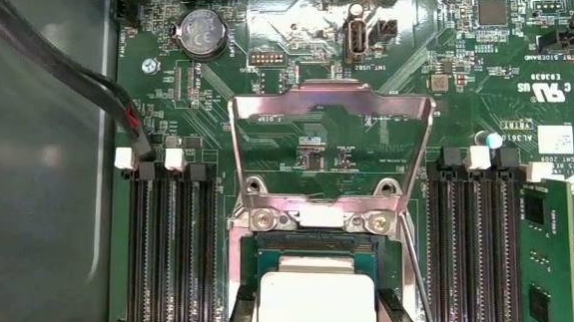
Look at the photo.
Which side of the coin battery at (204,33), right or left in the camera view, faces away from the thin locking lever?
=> left
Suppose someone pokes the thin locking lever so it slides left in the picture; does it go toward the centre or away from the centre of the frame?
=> toward the centre
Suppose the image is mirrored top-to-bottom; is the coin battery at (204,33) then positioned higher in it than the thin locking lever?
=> no
